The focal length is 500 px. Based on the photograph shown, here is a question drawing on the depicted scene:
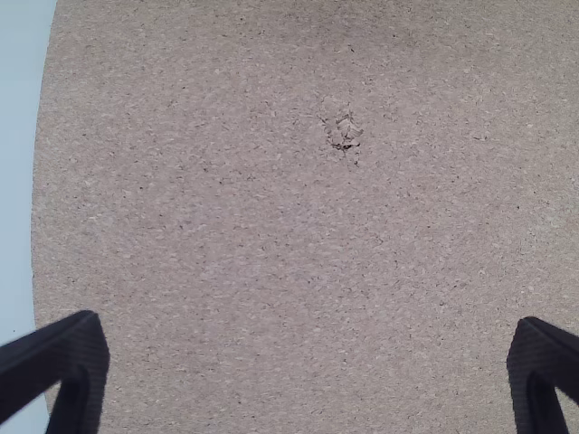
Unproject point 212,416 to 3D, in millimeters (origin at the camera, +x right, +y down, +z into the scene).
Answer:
(-38, 72, 173)

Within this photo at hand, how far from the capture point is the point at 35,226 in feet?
0.548

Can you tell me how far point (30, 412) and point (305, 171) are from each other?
15.9 centimetres

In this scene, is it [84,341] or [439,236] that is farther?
[439,236]

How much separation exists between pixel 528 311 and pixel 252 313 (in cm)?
10.7

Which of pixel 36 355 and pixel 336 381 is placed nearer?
pixel 36 355

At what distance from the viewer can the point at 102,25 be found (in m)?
0.166

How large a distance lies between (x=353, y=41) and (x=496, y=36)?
59 millimetres

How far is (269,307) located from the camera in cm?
17.3

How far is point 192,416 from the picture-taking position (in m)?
0.172

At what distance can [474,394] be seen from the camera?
18.0cm

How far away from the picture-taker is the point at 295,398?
0.175 metres

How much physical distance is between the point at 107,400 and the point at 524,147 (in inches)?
7.52

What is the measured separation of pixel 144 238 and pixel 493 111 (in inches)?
5.42

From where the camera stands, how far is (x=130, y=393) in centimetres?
17.1

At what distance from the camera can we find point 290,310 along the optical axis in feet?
0.569

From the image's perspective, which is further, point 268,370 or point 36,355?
point 268,370

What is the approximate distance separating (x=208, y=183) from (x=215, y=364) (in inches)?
2.57

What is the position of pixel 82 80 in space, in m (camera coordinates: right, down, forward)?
(-0.088, -0.056, 0.166)

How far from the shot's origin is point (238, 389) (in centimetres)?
17.3

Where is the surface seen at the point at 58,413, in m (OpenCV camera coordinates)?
(-0.049, 0.036, 0.078)
